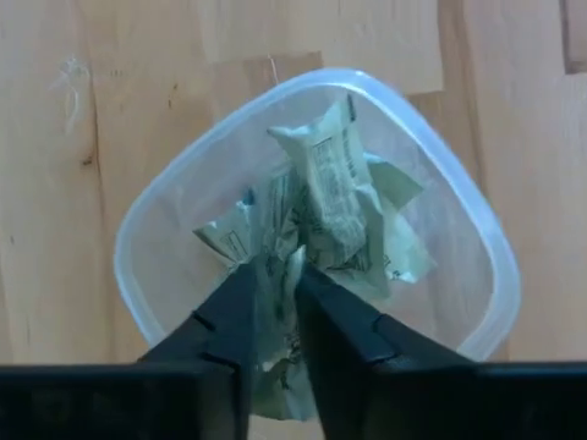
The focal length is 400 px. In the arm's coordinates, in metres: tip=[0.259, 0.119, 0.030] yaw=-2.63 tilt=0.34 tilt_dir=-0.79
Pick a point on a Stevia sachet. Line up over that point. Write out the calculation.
Stevia sachet: pixel (328, 171)
Going straight down, the gripper lands at: (284, 286)
Error right in the picture ≈ 0.010 m
Error up in the picture ≈ 0.031 m
Picture right, in the arm's axes = (cos(yaw), sin(yaw)) = (cos(-2.63), sin(-2.63)) = (-0.872, -0.490)
Picture up, in the arm's axes = (-sin(yaw), cos(yaw)) = (0.490, -0.872)
Move = error right × picture right + error up × picture up = 0.010 × (-0.872, -0.490) + 0.031 × (0.490, -0.872) = (0.006, -0.032) m
Goal = tip + move = (0.259, 0.119) + (0.006, -0.032) = (0.265, 0.087) m
Length of the move = √(0.006² + (-0.032)²) = 0.033 m
Already lined up (within 0.02 m)? 0.033 ≥ 0.02, so no
